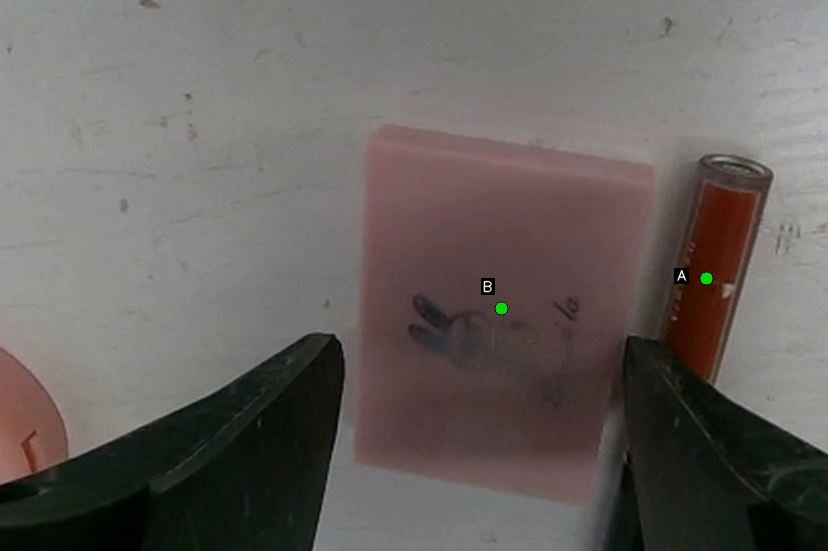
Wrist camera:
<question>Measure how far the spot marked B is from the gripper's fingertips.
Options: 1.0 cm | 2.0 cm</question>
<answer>1.0 cm</answer>
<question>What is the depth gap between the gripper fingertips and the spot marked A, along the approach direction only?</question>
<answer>0.6 cm.</answer>
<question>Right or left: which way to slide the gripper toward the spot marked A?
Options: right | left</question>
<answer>right</answer>
